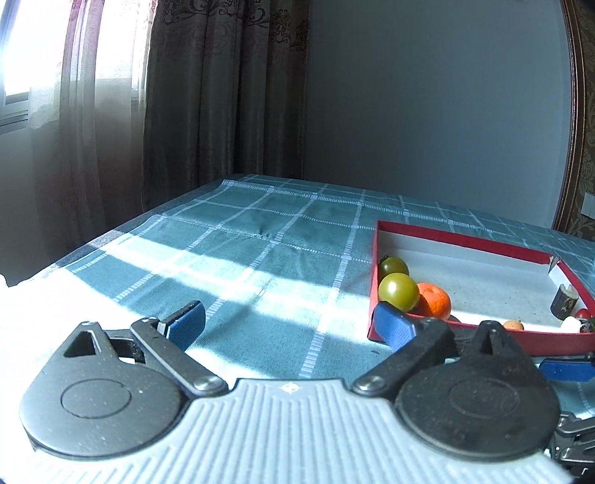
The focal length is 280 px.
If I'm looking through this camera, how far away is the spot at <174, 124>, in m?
0.755 m or so.
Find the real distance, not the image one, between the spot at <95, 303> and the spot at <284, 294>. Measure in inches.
Roughly 7.1 in in a straight line.
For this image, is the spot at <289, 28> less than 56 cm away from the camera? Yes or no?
No.
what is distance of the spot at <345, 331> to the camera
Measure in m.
0.211 m, roughly.
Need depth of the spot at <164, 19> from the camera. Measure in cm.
60.8 cm.
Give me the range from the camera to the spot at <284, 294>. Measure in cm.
25.1 cm, roughly.
